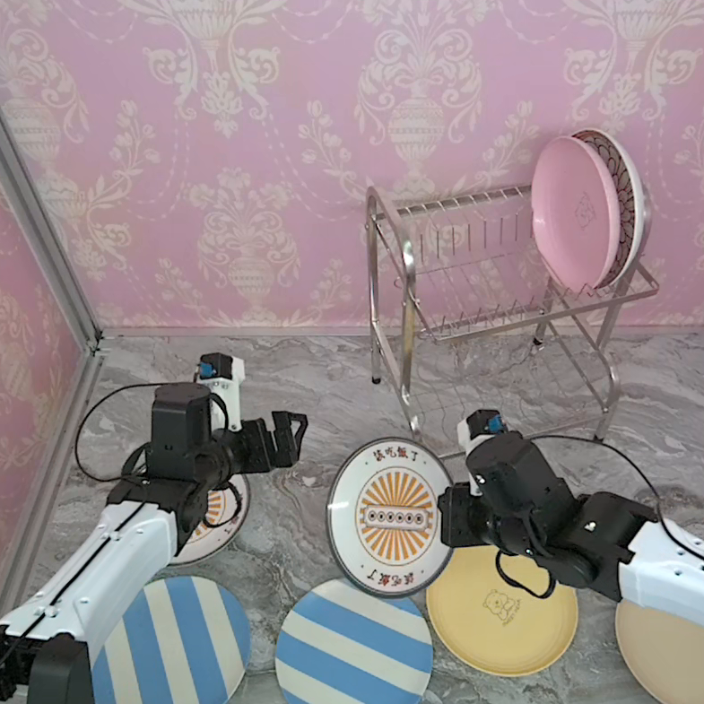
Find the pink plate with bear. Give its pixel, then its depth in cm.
(564, 197), 88.9 cm
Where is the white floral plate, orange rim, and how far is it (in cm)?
(631, 189), 76.7 cm
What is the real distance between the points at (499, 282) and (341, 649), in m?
0.669
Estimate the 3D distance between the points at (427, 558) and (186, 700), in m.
0.350
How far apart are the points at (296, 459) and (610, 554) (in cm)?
38.6
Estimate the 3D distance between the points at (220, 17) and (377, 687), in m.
0.872
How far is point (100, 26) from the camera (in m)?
0.861
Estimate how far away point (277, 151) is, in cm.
99.5
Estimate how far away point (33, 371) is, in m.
1.085
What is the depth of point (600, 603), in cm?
90.8
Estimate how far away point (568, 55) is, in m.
0.884
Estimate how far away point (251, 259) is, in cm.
114.3
